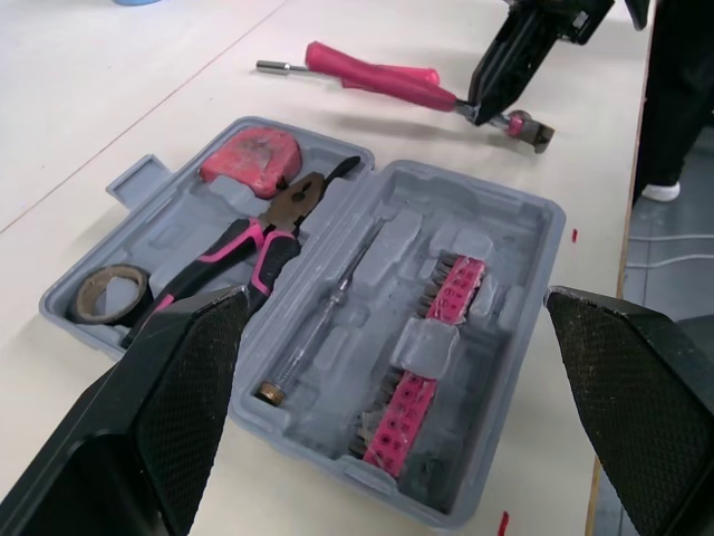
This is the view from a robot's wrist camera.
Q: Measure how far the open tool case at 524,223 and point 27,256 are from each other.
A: Approximately 32.2cm.
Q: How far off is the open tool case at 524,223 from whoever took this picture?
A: Its depth is about 27.4cm.
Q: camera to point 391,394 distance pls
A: Estimated at 21.0cm.
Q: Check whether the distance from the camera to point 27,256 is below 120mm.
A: No.
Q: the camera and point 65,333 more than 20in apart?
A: No.
